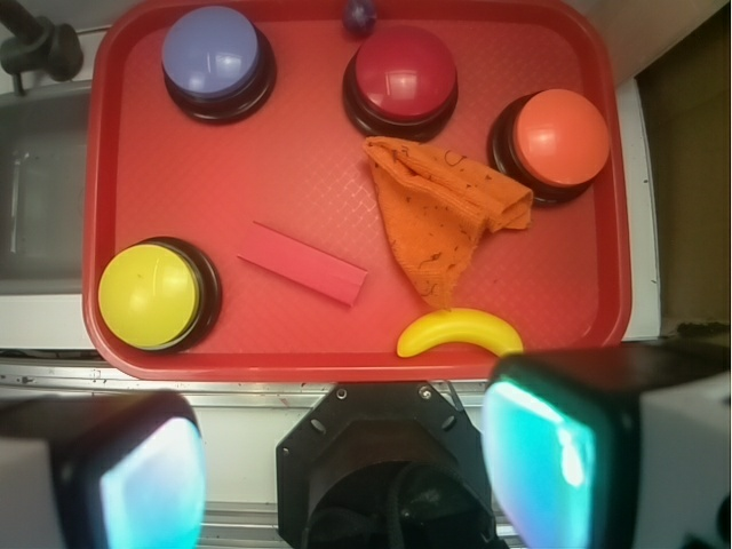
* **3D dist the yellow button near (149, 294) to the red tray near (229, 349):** 7 centimeters.
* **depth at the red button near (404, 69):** 25 centimeters.
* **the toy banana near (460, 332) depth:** 26 centimeters.
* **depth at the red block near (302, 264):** 27 centimeters.
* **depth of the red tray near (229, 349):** 28 centimeters.
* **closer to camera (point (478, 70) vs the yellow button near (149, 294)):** The yellow button near (149, 294).
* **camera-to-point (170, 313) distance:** 25 centimeters.
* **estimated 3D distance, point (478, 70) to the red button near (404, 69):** 8 centimeters.
